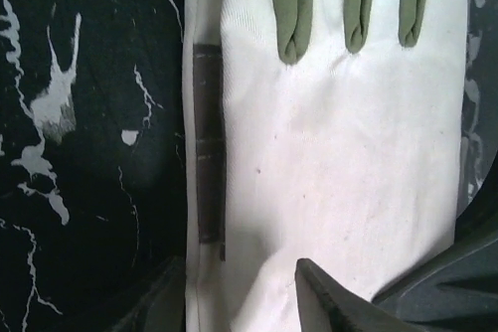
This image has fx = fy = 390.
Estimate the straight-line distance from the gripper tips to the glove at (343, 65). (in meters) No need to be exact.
0.09 meters
